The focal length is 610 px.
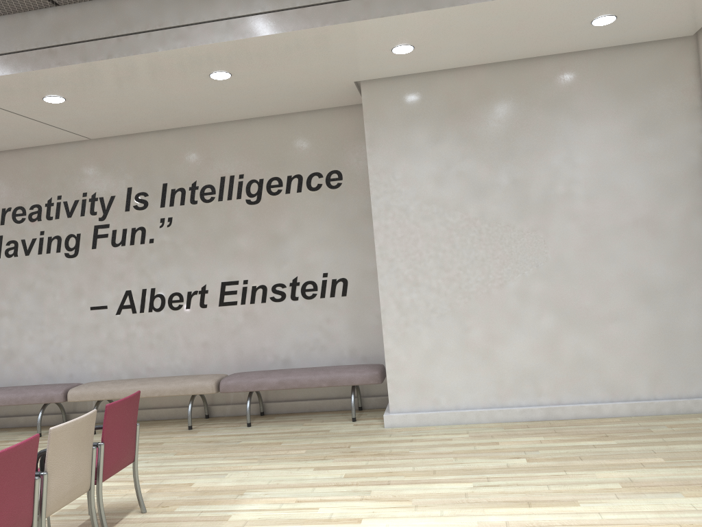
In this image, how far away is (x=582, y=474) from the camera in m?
4.39

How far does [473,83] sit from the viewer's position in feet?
19.7

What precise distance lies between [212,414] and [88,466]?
3525 millimetres

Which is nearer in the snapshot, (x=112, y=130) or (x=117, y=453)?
(x=117, y=453)

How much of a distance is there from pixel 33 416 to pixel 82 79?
4520 millimetres

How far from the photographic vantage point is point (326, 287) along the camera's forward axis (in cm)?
712

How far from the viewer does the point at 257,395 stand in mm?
7075

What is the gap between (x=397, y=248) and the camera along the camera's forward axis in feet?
20.1

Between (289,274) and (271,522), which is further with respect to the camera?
(289,274)

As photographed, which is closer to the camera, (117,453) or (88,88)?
(117,453)

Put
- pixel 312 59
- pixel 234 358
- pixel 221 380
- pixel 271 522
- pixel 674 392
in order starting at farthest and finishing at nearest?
pixel 234 358
pixel 221 380
pixel 674 392
pixel 312 59
pixel 271 522

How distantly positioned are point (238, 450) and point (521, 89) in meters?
4.43

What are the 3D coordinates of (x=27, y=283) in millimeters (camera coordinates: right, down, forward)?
(-4106, 241, 7723)

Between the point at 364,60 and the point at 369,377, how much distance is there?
320cm

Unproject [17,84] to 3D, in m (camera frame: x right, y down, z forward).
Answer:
(-2.94, -1.58, 5.36)

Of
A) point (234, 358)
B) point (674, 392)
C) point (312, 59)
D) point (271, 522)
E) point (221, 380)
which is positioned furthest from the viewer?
point (234, 358)

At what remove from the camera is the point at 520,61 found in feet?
19.5

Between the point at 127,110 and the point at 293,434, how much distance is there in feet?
12.5

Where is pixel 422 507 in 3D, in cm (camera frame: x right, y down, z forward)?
(48, 162, 406)

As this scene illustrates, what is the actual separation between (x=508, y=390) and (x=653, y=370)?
136 centimetres

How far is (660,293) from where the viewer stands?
18.9 ft

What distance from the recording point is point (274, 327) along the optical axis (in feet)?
23.7

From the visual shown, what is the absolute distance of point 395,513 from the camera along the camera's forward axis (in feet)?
13.1
